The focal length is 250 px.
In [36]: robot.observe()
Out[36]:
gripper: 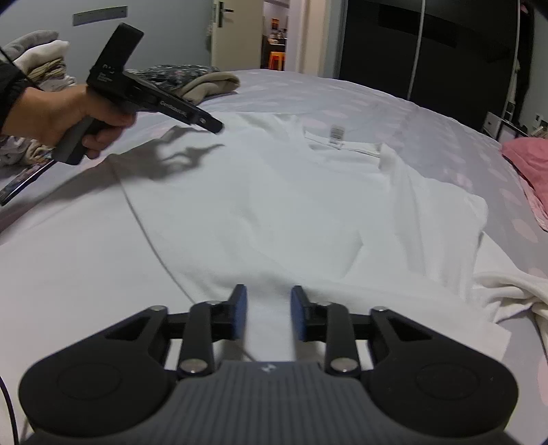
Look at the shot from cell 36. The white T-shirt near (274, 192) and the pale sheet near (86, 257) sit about 203 mm from each other.
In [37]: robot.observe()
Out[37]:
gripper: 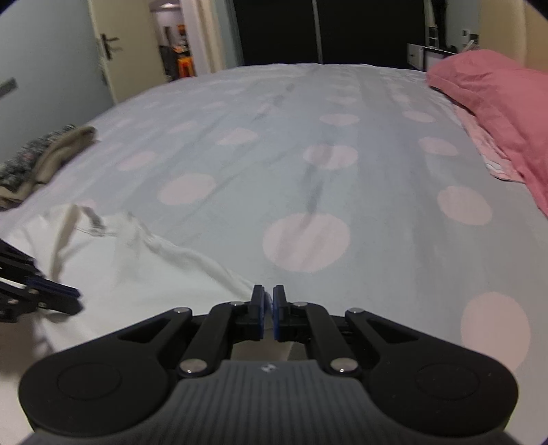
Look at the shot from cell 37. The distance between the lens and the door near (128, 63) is 1652 mm.
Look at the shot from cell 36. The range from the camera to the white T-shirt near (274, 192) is 278 mm.
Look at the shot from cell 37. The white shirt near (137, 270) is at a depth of 208 mm.
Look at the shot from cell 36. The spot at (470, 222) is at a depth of 234 mm.
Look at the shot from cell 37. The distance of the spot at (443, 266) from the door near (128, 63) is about 2513 mm.
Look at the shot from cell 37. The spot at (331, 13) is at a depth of 1409 mm.
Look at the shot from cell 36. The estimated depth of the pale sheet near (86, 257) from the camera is 185 mm.
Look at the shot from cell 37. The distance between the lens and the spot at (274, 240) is 216 mm.
